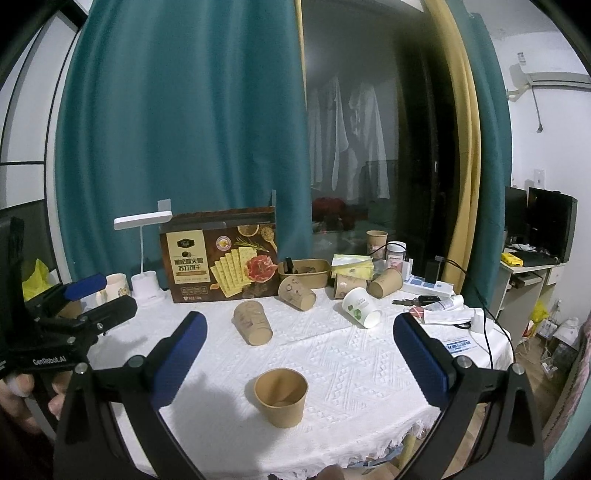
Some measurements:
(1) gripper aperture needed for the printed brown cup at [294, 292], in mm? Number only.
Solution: 62
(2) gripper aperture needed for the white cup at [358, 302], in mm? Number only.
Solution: 59
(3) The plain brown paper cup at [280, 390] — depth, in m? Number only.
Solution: 0.293
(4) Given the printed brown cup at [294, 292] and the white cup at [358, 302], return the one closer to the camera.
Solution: white cup
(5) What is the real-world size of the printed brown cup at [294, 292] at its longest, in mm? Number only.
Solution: 104
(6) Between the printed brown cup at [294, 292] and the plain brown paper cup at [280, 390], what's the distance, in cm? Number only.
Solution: 29.9
